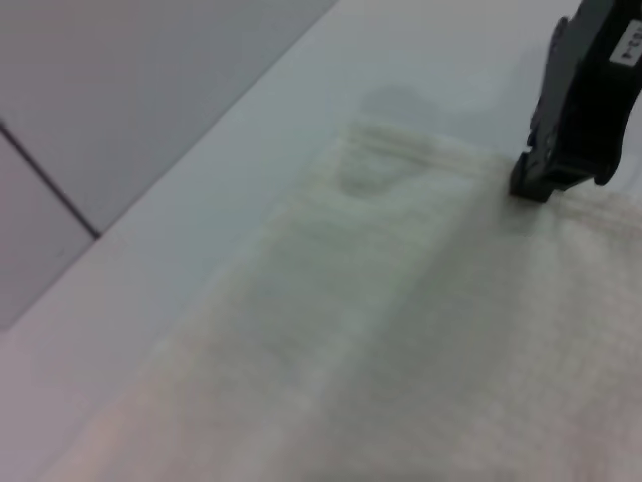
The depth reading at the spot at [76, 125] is 0.341 metres.
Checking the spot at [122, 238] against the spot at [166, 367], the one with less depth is the spot at [166, 367].
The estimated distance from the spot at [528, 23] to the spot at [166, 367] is 0.316 metres.
